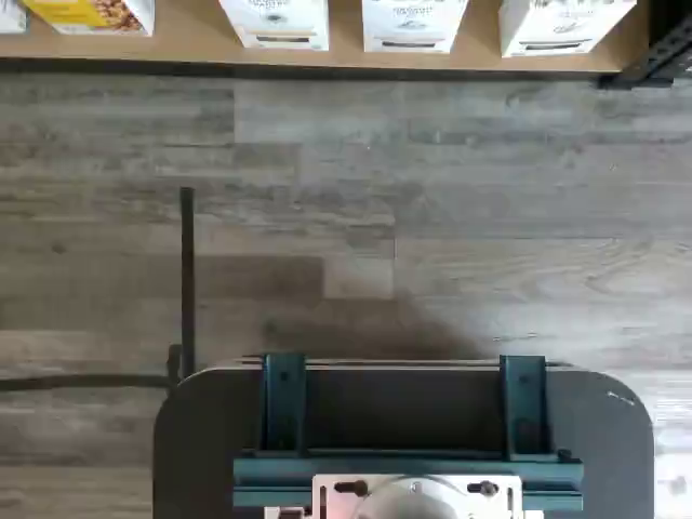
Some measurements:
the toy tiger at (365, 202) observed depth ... Toy tiger not visible
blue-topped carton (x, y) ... Blue-topped carton not visible
